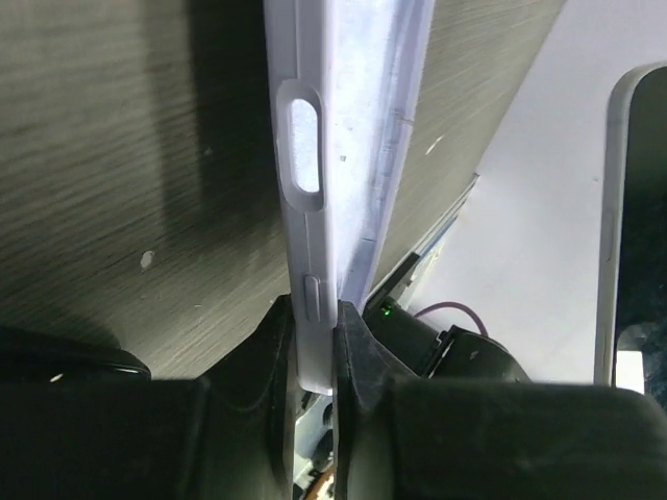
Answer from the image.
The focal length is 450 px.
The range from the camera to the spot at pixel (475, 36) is 24.0 cm.
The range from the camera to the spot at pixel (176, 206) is 10.2 cm.
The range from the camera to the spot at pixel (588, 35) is 48.7 cm.
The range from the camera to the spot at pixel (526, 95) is 54.1 cm.
